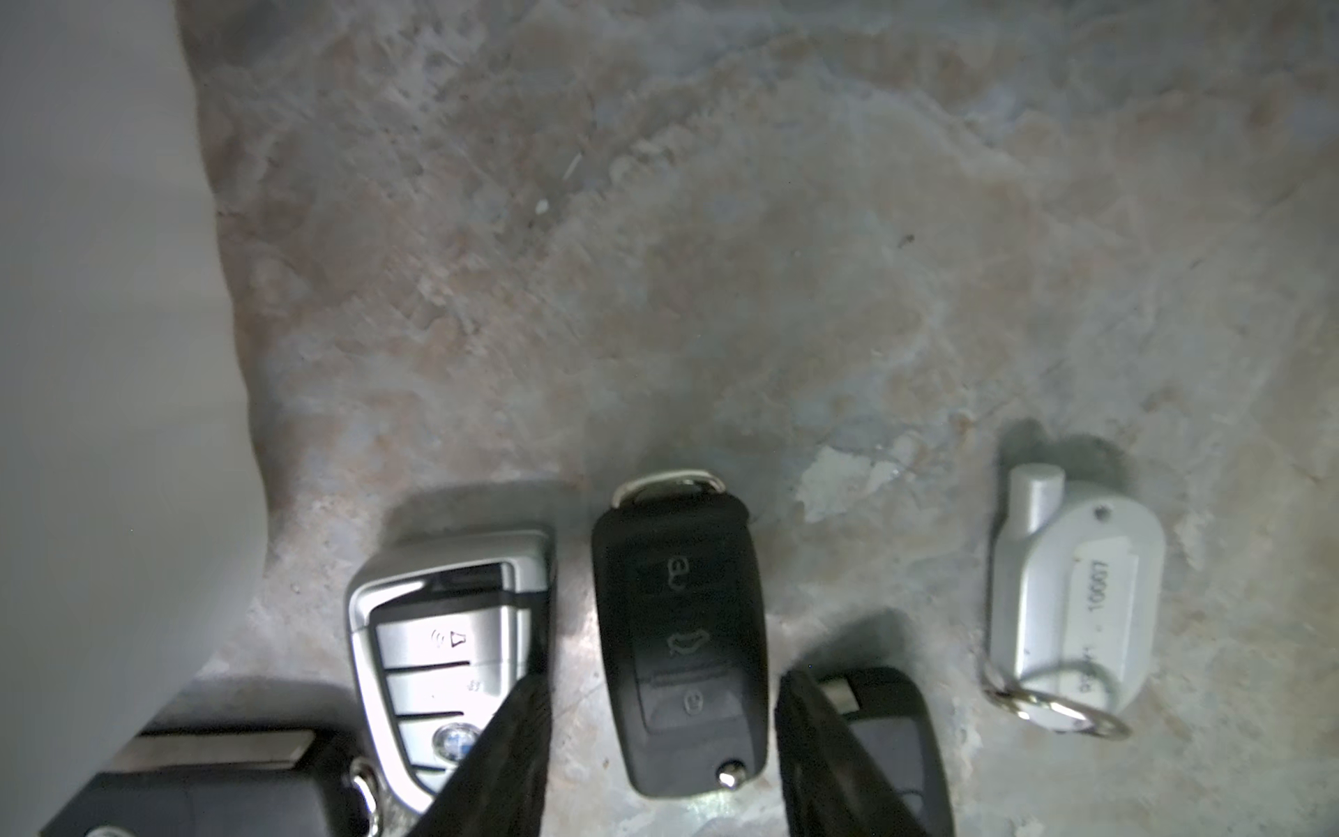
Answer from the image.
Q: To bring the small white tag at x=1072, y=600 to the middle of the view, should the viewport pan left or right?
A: Right.
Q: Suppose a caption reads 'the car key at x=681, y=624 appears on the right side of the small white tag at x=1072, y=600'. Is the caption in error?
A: Yes.
